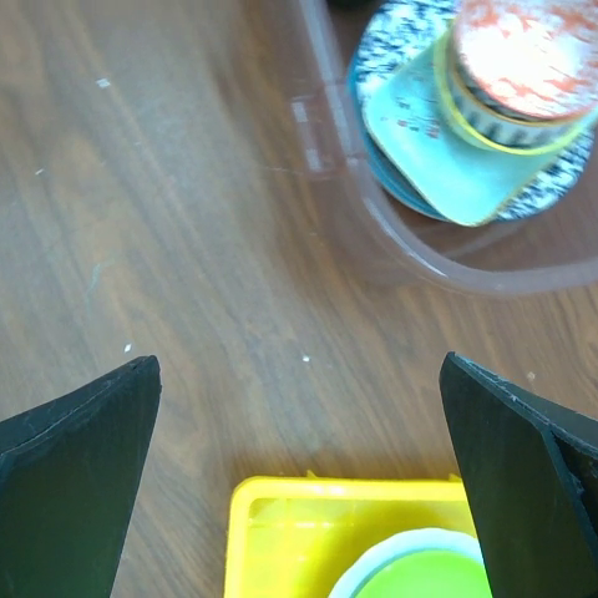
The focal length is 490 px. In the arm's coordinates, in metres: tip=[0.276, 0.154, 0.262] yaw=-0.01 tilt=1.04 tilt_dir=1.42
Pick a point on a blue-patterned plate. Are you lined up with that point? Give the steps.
Blue-patterned plate: at (406, 25)
Spot straight below the gripper: (229, 374)
Error right in the image ≈ 0.134 m
Error up in the image ≈ 0.289 m
Image right, in the arm's axes = (cos(yaw), sin(yaw)) = (cos(-0.01), sin(-0.01)) = (1.000, -0.010)
Image up, in the arm's axes = (-sin(yaw), cos(yaw)) = (0.010, 1.000)
Move = error right * image right + error up * image up = 0.134 * (1.000, -0.010) + 0.289 * (0.010, 1.000) = (0.137, 0.288) m
New position = tip + move = (0.276, 0.154) + (0.137, 0.288) = (0.413, 0.442) m
Length of the move = sqrt(0.137^2 + 0.288^2) = 0.319 m
Lined up (within 0.02 m)? 0.319 >= 0.02, so no
